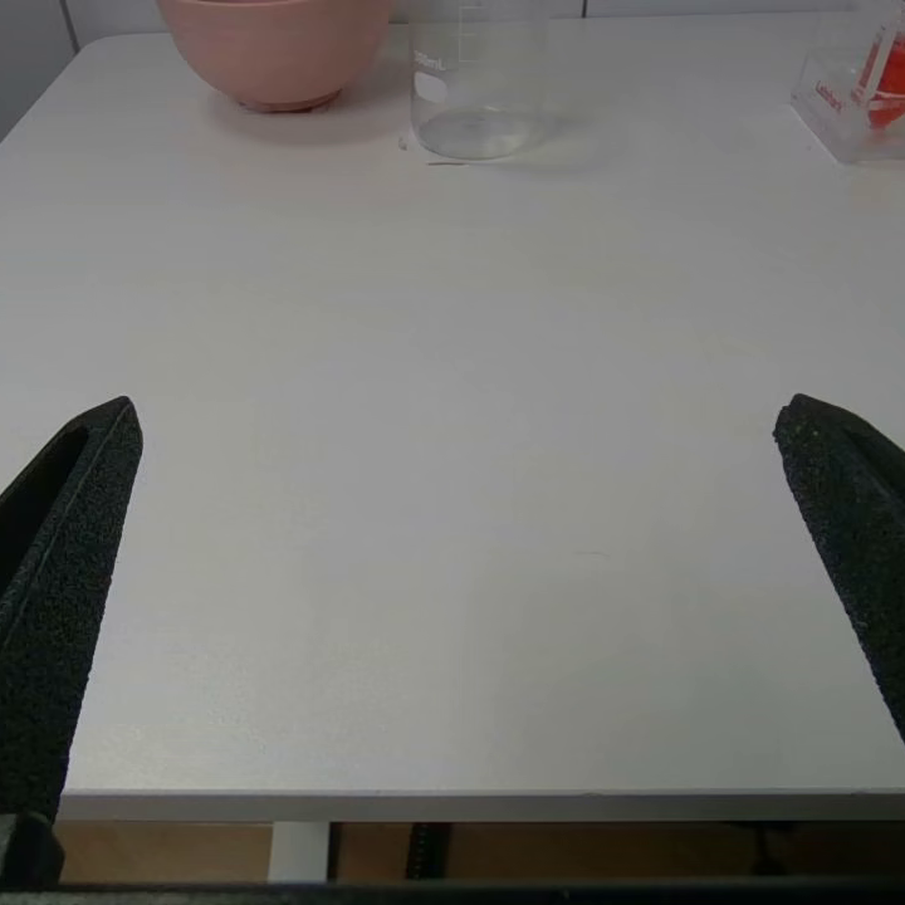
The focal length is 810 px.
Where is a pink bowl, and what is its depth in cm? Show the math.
Position in the image: (277, 52)
Edges: (182, 55), (373, 55)
Size in the image = 373 - 182 = 191 px
Physical size ≈ 11.4 cm
Distance = focal length · physical size / size in the image = 810 · 11.4 / 191 = 48.3 cm
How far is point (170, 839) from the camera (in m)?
0.218
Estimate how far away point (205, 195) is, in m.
0.440
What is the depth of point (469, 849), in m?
0.214
